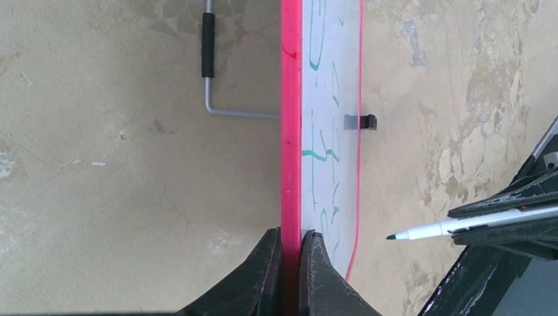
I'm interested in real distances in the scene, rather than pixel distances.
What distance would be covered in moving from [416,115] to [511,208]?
24.8 centimetres

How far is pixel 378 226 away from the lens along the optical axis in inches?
16.98

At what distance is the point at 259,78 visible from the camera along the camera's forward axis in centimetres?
36.1

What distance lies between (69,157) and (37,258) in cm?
7.6

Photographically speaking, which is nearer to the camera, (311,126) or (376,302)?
(311,126)

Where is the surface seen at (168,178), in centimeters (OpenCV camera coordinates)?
(-9.0, 1.7, 32.9)

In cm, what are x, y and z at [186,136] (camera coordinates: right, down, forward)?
(-7.7, -1.7, 33.4)

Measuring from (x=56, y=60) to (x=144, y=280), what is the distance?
17.8cm

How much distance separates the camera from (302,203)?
0.124 metres

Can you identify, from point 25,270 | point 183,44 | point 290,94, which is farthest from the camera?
point 183,44

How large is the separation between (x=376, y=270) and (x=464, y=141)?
208mm

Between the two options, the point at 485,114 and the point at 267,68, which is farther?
the point at 485,114

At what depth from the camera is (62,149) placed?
29.7 cm

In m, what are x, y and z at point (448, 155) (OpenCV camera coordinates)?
(0.217, -0.003, 0.478)

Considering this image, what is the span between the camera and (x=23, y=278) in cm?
28.8

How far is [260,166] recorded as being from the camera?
0.364 m

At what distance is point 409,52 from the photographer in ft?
1.446

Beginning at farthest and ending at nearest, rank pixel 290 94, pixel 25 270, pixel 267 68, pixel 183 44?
pixel 267 68 → pixel 183 44 → pixel 25 270 → pixel 290 94

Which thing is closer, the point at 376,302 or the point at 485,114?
the point at 376,302

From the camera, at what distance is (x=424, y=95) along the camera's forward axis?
45.5cm

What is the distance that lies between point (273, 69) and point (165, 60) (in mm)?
95

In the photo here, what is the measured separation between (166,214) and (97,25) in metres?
0.153

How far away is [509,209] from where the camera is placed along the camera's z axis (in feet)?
0.715
